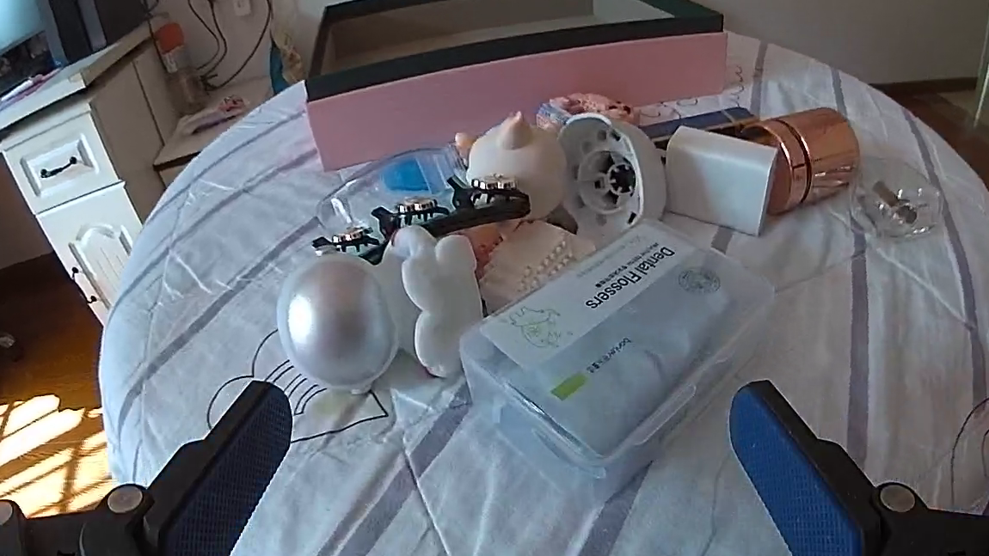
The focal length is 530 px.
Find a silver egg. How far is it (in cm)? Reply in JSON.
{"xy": [338, 324], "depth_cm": 16.0}
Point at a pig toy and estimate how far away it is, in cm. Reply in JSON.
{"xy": [518, 156], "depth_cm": 20.2}
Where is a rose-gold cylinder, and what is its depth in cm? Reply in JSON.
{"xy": [815, 156], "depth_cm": 21.8}
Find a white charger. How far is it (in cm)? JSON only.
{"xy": [720, 177], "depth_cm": 22.4}
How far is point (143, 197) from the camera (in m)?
1.00
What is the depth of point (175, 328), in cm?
20.5
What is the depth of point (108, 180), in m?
0.89
